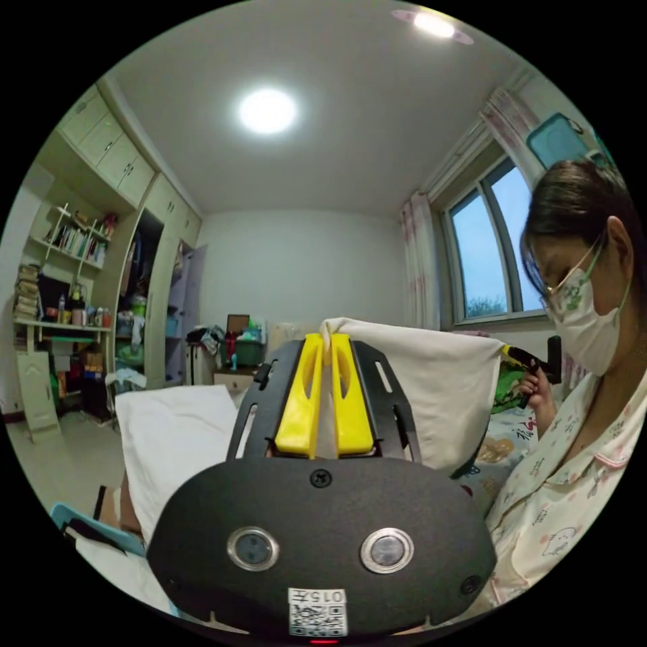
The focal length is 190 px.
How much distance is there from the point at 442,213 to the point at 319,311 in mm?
2195

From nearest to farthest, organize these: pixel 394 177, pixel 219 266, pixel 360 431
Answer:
pixel 360 431
pixel 394 177
pixel 219 266

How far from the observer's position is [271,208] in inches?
99.68

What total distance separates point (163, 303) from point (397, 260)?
3.305m

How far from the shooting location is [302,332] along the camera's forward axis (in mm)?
2448

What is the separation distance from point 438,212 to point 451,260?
0.747 meters

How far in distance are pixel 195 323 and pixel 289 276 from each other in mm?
1481

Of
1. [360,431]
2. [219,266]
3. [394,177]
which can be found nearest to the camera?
[360,431]

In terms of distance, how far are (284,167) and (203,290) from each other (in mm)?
1990

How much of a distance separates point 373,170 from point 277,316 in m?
2.243

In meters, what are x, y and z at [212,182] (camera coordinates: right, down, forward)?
(-1.531, -1.992, 1.819)

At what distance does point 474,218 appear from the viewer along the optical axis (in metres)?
1.531

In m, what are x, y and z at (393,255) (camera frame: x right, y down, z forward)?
(1.019, -1.120, 2.627)

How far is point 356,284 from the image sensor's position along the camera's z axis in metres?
2.578

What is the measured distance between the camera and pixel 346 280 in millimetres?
2570

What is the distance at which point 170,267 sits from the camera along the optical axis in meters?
1.967

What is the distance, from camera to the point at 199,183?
178.3cm

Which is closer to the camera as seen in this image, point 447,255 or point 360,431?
point 360,431

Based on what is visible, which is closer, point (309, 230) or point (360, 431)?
point (360, 431)

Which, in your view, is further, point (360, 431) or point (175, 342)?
point (175, 342)

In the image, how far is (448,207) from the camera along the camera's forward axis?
6.068ft

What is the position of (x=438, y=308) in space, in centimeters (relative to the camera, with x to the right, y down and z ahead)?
(124.8, -23.4, 187.6)

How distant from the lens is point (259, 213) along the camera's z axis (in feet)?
8.275
